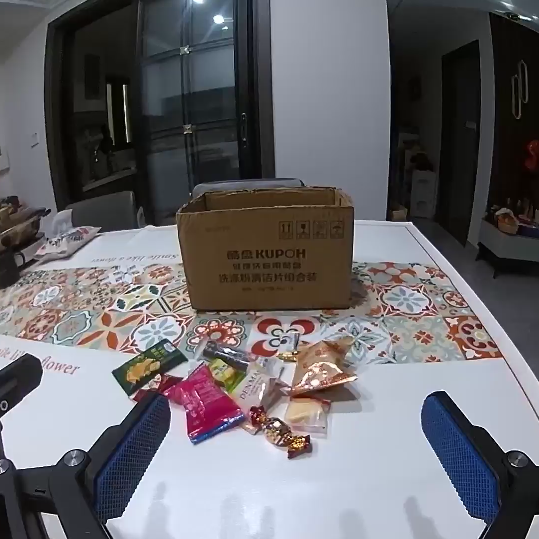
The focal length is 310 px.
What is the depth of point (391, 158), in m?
1.429
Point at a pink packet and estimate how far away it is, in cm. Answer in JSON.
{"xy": [212, 411], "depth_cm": 26.9}
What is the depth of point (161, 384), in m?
0.294
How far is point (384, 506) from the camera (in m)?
0.198
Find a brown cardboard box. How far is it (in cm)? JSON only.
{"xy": [276, 247], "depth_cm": 39.0}
